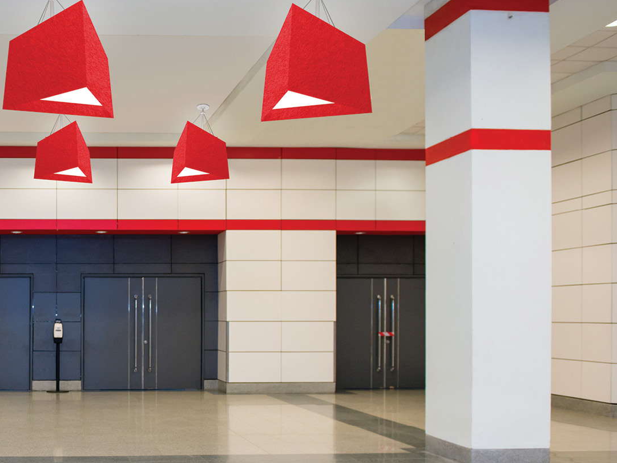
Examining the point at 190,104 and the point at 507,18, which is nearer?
the point at 507,18

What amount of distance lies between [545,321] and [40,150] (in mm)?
6743

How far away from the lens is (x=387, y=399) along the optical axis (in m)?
12.3

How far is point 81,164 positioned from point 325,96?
16.5 feet

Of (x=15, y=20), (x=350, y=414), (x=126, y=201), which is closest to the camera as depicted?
(x=15, y=20)

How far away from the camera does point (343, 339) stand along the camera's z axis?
14.1 m

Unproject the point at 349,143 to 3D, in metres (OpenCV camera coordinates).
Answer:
(0.74, -1.61, 13.10)

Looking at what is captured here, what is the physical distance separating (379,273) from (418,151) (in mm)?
2531

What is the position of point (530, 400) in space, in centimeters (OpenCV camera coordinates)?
(192, 146, 622)

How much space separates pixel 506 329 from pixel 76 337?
971 cm

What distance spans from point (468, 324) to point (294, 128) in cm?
616

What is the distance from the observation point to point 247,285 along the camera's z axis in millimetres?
13073

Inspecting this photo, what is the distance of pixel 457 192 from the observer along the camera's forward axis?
647 cm

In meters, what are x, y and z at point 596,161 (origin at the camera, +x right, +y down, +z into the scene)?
(4.18, -1.01, 10.46)

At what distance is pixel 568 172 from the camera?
1104 cm

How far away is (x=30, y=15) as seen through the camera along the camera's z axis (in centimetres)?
670

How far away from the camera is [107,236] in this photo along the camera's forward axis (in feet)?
45.5

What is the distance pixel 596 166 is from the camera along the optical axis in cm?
1047

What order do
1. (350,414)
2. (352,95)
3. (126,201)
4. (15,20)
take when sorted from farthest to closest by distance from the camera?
(126,201) > (350,414) > (15,20) > (352,95)

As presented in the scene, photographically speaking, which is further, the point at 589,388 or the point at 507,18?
the point at 589,388

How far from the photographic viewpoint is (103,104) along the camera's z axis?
5.40m

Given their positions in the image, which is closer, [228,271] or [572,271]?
[572,271]

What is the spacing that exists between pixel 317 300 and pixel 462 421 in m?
7.00
